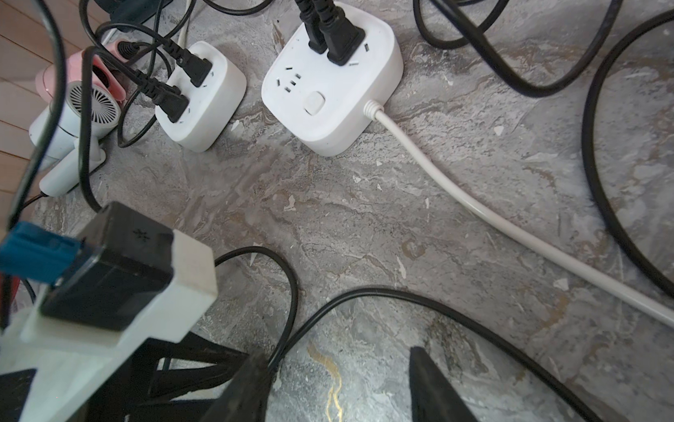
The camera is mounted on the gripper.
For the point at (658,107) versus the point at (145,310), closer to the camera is the point at (145,310).
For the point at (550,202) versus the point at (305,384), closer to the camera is the point at (550,202).
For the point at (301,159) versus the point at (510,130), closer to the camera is the point at (510,130).
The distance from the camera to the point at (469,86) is 182 mm.
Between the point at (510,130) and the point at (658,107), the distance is 64 mm.
